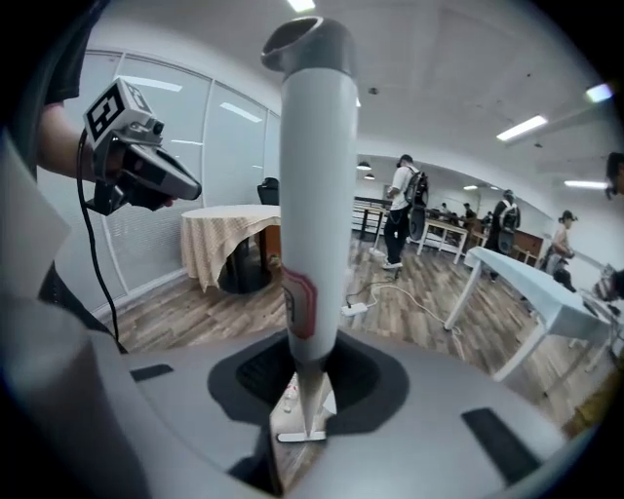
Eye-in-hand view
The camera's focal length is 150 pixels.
Given 300 centimetres, is point (x=418, y=213) nearer the camera than that?
Options: Yes | No
Answer:
Yes
Okay, point (x=414, y=216) versus point (x=388, y=316): which one's closer to the camera?
Options: point (x=414, y=216) | point (x=388, y=316)
Answer:
point (x=388, y=316)
Between point (x=188, y=211) and point (x=418, y=213), what's the distance?
Options: 76 centimetres | 268 centimetres | 143 centimetres
Answer:
268 centimetres
Which one is farther, camera-wise: point (x=432, y=140) or point (x=188, y=211)?
Options: point (x=432, y=140) | point (x=188, y=211)
Answer:
point (x=432, y=140)
Give me the range from the camera to point (x=284, y=305).
Options: 29 centimetres | 119 centimetres | 59 centimetres
Answer:
119 centimetres
How far off is point (x=357, y=300) from whoever took this picture?
Options: 196 centimetres | 131 centimetres
Answer:
131 centimetres
